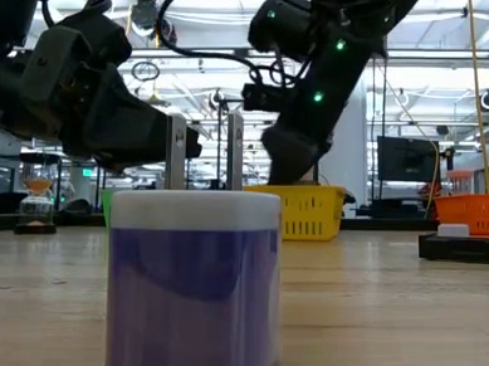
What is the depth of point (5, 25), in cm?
31.1
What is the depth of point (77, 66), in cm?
28.4
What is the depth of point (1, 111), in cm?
29.6
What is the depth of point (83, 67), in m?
0.284
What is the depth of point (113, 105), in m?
0.302
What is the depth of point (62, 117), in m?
0.300
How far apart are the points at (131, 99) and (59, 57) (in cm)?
6.4
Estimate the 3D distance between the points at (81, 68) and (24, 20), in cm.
9.2
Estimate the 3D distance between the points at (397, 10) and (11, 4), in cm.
35.7
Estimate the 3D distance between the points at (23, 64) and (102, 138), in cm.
6.7
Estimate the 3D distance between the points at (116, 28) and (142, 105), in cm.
7.4
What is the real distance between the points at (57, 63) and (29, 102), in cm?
2.7
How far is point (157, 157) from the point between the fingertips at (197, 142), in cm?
4.0
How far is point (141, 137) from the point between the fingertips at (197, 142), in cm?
4.8
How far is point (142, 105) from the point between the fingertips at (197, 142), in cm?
5.3
